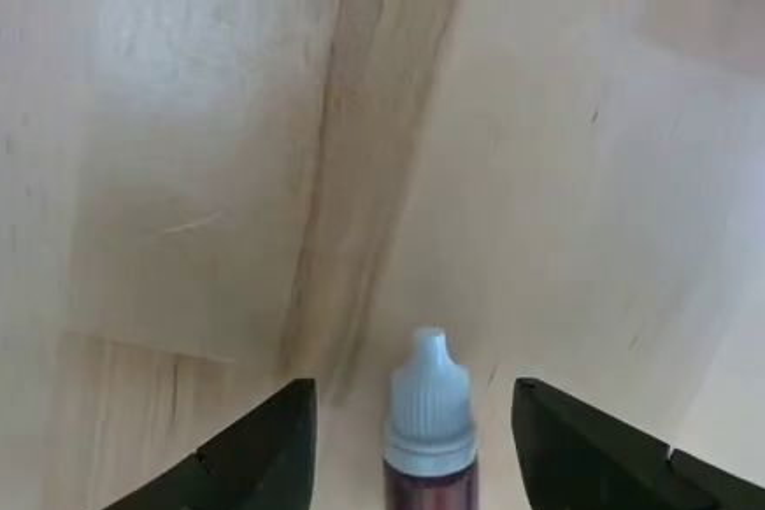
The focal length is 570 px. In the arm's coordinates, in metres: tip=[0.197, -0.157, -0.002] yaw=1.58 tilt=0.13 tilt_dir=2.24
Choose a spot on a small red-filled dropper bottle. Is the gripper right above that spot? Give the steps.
Small red-filled dropper bottle: at (432, 430)
Going straight down, the gripper lands at: (427, 410)
Error right in the image ≈ 0.000 m
Error up in the image ≈ -0.001 m
Image right, in the arm's axes = (cos(yaw), sin(yaw)) = (cos(1.58), sin(1.58)) = (-0.009, 1.000)
Image up, in the arm's axes = (-sin(yaw), cos(yaw)) = (-1.000, -0.009)
Move = error right × image right + error up × image up = 0.000 × (-0.009, 1.000) + (-0.001) × (-1.000, -0.009) = (0.001, 0.000) m
Goal = tip + move = (0.197, -0.157) + (0.001, 0.000) = (0.198, -0.157) m
Length of the move = √(0.001² + 0.000²) = 0.001 m
Lined up (within 0.02 m)? 0.001 < 0.02, so yes
